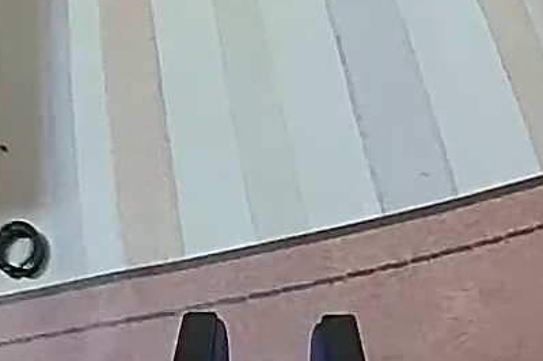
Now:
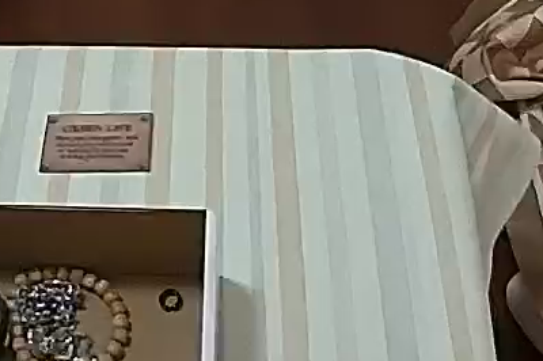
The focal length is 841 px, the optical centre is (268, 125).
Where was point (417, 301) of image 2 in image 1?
out of view
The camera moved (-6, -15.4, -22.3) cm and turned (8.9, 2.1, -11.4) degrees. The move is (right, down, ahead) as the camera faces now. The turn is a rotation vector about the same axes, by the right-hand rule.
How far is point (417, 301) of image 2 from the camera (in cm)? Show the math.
In image 1: out of view, so can't triangulate
Depth ≈ 48.8 cm
